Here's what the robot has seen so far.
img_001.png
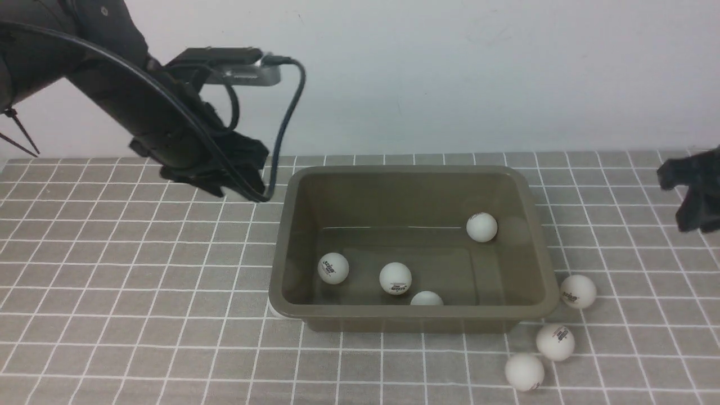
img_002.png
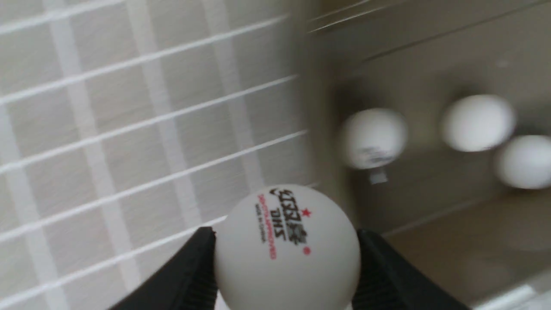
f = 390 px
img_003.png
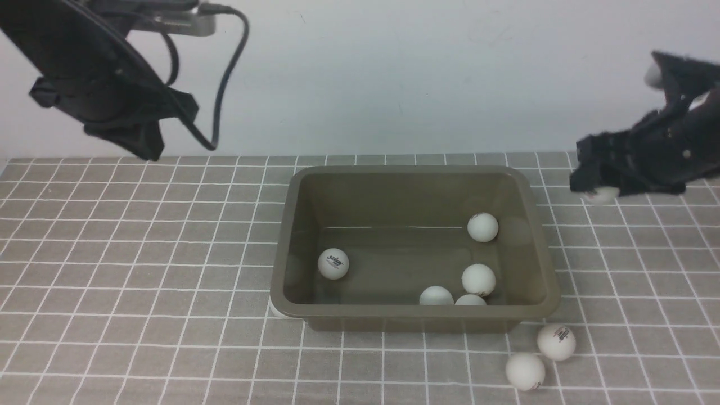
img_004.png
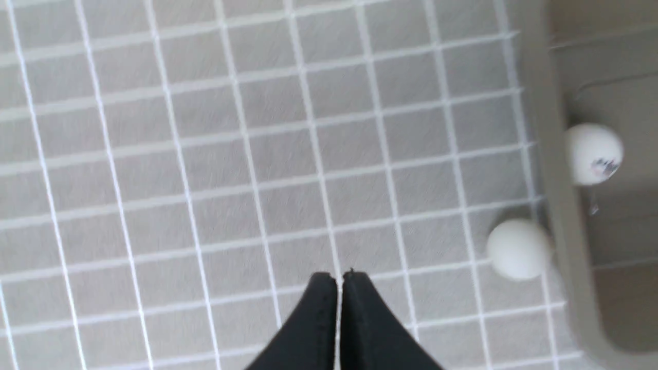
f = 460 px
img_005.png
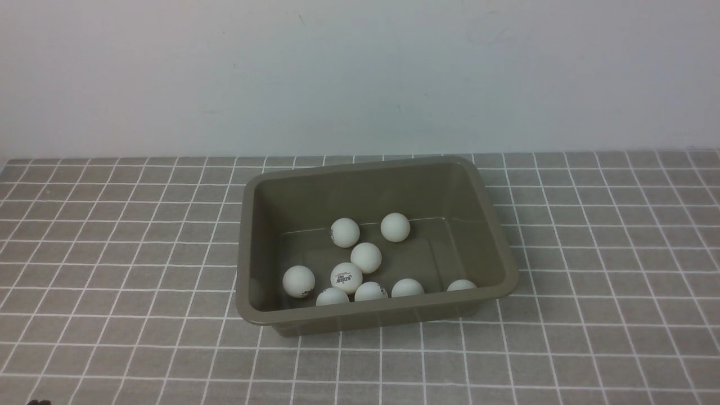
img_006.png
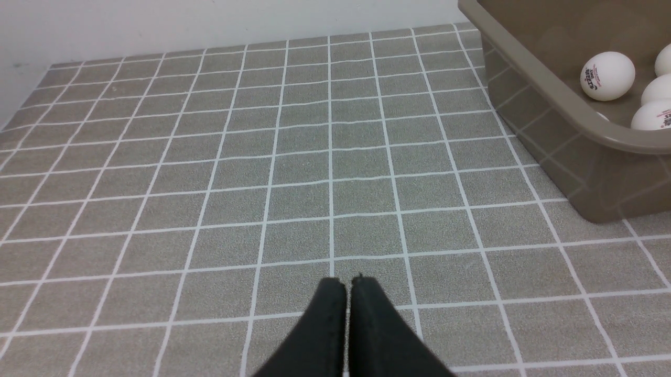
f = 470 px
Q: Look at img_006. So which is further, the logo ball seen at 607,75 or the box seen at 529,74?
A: The logo ball.
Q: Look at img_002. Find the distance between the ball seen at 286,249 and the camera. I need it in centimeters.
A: Maybe 9.0 centimetres.
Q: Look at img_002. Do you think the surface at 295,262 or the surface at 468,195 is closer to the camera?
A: I'd say the surface at 295,262.
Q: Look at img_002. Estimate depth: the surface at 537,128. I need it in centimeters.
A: 30.0 centimetres, roughly.
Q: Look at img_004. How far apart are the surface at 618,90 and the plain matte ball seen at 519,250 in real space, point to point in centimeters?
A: approx 12.4 centimetres
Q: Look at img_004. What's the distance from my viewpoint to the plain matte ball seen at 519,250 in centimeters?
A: About 31.1 centimetres from the camera.
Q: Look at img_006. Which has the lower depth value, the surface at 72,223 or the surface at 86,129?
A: The surface at 72,223 is in front.
